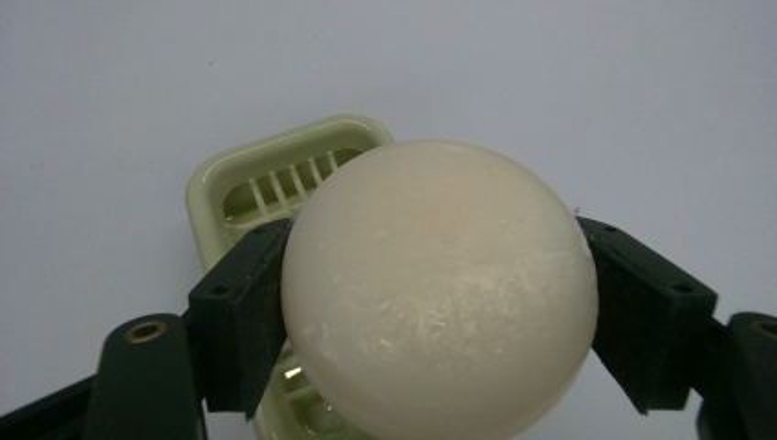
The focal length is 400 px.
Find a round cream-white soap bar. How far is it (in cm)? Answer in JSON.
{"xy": [440, 305], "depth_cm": 6.8}
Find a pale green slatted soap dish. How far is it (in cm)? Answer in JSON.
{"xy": [251, 186], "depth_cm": 16.6}
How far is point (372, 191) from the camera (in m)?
0.080
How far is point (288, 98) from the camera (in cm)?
21.4
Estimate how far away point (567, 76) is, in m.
0.235
